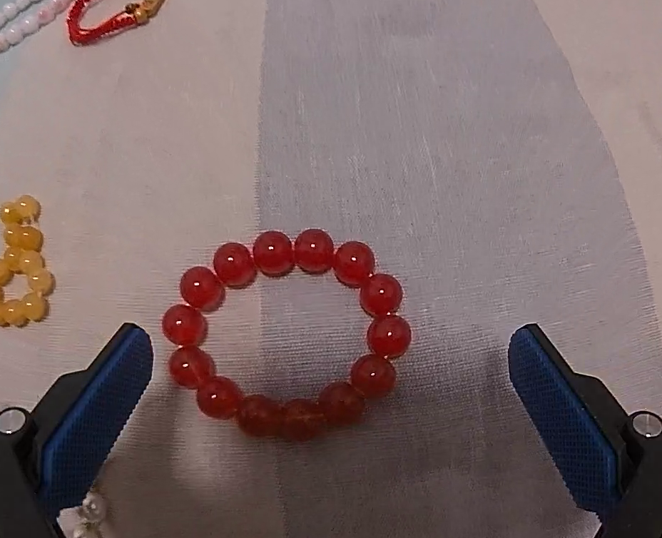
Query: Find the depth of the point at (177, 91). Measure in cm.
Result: approximately 17.2 cm
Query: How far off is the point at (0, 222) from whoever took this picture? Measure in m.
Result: approximately 0.152 m
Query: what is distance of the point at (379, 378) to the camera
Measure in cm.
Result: approximately 13.2 cm
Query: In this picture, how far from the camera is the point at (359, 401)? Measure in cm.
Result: approximately 13.1 cm
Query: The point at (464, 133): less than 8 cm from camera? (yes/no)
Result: no
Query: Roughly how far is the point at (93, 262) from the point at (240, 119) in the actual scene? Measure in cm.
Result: approximately 8.1 cm
